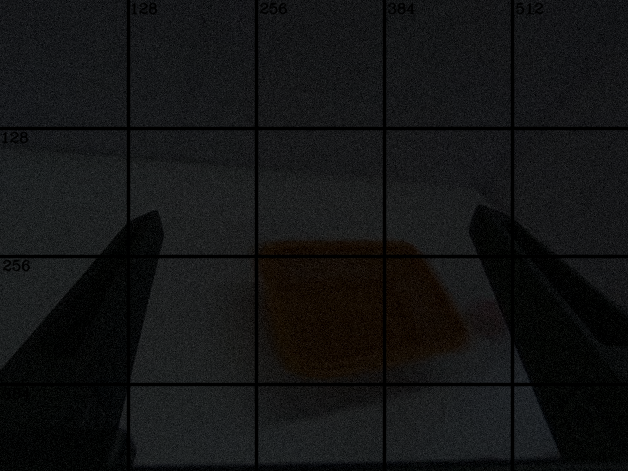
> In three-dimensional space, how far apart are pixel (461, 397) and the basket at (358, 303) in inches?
7.9 inches.
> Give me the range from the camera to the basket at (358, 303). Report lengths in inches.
24.9 inches.
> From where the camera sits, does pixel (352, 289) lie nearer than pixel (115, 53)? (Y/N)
N.
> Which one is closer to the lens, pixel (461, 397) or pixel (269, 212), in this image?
Pixel (461, 397).
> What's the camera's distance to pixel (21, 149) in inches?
23.3 inches.
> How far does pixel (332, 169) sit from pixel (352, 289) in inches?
11.6 inches.
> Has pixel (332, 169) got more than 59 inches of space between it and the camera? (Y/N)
N.
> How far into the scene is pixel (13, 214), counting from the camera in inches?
20.5 inches.
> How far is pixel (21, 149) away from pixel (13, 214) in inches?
5.1 inches.
